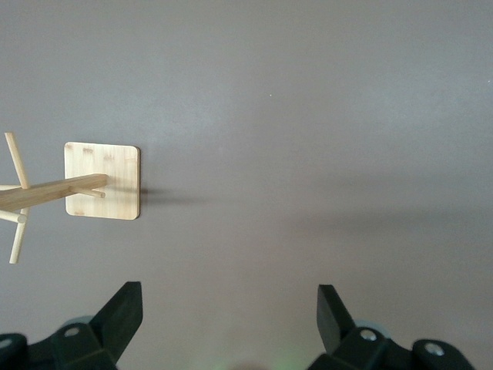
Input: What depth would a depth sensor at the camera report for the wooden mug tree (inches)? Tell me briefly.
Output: Depth: 24.2 inches.
